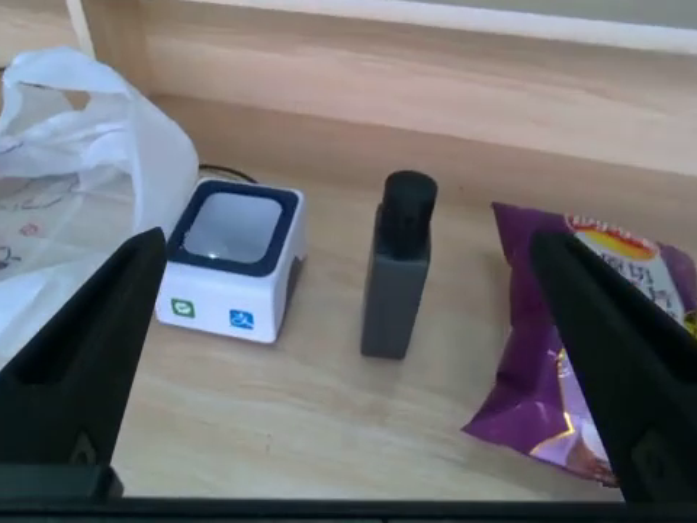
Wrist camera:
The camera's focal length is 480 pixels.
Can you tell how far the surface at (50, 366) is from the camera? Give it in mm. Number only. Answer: 79
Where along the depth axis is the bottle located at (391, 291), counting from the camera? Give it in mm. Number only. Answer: 312
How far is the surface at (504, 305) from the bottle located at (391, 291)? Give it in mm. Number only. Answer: 160
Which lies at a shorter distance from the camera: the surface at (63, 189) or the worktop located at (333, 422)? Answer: worktop located at (333, 422)
